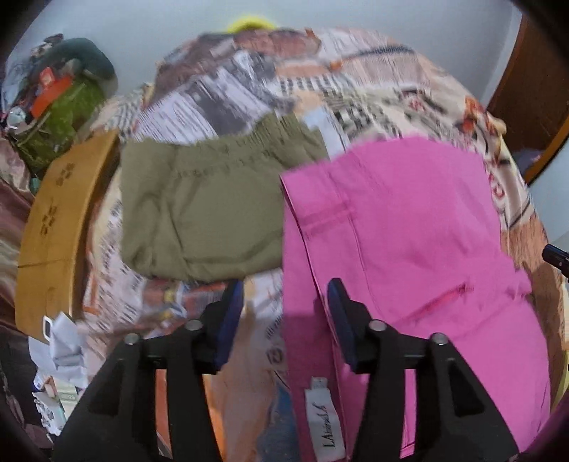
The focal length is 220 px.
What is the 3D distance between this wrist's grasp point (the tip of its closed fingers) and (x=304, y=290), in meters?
0.026

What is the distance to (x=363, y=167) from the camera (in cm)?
19.0

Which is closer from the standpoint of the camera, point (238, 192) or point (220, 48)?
point (238, 192)

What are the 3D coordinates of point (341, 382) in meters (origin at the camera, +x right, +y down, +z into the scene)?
(0.037, 0.101, 0.115)

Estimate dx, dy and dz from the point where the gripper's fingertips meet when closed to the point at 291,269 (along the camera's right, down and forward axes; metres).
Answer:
(0.005, -0.004, 0.033)

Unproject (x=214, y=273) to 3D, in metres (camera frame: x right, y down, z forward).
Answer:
(-0.071, 0.044, 0.208)

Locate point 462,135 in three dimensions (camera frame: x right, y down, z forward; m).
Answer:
(0.321, -0.170, 0.270)

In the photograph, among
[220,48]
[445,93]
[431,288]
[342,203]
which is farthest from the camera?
[220,48]

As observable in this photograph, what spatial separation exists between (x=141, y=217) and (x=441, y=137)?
409 millimetres

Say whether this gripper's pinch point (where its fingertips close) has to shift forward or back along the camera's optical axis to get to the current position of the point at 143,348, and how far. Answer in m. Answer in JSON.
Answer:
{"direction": "back", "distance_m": 0.068}

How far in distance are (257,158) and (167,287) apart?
0.593 feet

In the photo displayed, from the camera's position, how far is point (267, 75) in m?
0.360

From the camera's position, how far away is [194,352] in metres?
0.066

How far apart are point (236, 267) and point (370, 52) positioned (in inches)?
20.30

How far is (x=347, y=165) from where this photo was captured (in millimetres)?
195

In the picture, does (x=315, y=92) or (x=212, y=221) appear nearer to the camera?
(x=212, y=221)

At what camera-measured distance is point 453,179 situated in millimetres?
174

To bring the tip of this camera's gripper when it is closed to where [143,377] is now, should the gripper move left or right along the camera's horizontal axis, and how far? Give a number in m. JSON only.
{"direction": "left", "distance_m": 0.049}

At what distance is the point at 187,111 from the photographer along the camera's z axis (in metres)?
0.317

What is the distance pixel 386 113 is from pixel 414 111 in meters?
0.063

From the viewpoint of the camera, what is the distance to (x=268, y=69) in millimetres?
360

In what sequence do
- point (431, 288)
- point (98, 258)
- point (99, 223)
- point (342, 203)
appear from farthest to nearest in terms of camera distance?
1. point (99, 223)
2. point (98, 258)
3. point (342, 203)
4. point (431, 288)

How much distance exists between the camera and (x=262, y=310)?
0.619ft

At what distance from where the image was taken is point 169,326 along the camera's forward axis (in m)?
0.178

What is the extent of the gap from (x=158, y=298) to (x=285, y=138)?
0.234 m

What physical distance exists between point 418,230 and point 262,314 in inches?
6.05

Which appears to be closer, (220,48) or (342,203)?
(342,203)
